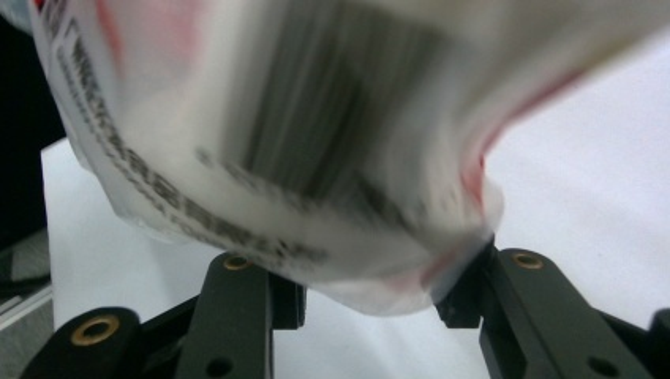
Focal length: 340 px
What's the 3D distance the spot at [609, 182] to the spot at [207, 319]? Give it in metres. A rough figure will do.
0.20
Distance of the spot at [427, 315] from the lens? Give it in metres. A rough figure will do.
0.15
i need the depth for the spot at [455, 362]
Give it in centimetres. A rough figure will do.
14
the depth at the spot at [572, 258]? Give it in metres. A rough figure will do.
0.15
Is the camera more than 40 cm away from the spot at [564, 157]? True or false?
False.
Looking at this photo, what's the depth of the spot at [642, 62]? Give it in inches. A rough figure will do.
9
